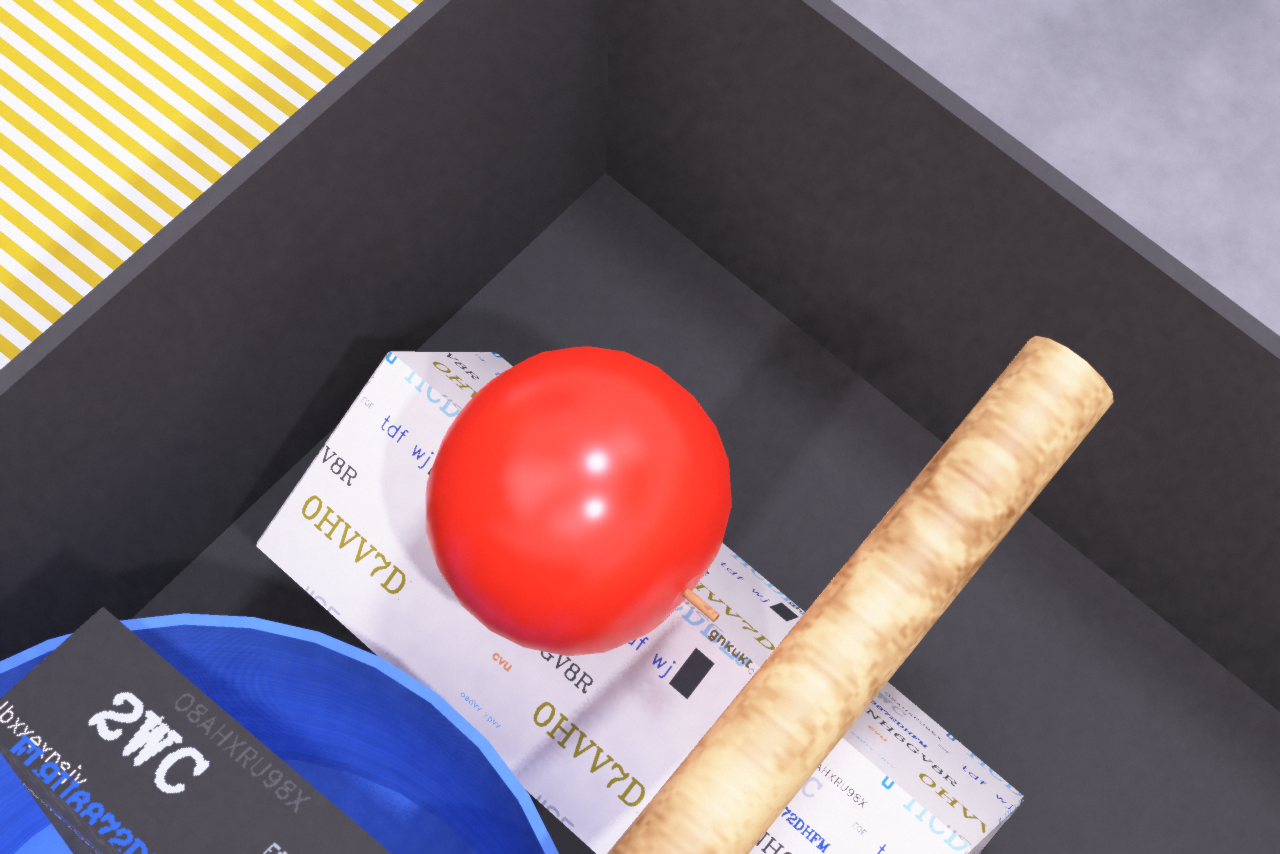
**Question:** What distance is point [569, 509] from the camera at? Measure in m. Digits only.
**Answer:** 0.539

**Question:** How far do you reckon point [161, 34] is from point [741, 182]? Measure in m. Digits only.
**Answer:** 0.225

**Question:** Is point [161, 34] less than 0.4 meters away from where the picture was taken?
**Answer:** no

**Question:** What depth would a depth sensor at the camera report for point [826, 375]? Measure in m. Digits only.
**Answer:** 0.745

